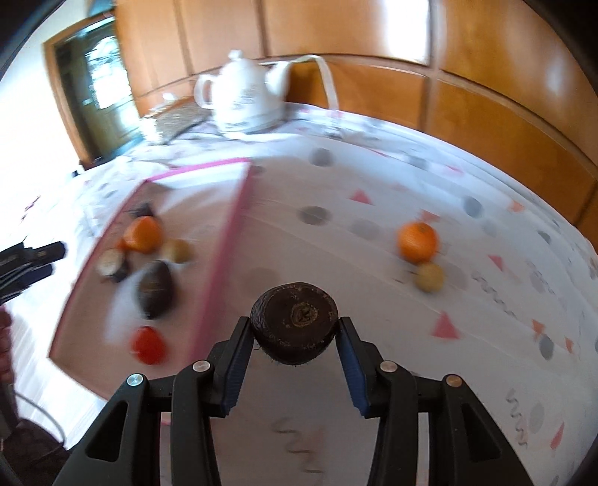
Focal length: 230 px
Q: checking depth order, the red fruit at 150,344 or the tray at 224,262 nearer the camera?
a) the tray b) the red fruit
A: b)
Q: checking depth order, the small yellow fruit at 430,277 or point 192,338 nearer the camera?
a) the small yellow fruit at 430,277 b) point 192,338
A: b)
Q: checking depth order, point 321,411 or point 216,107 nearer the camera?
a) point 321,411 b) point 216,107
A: a)
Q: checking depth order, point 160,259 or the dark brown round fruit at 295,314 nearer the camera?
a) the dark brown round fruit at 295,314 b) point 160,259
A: a)
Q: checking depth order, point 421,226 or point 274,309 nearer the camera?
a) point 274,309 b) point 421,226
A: a)
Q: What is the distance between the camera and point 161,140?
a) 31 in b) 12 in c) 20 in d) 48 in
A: c)
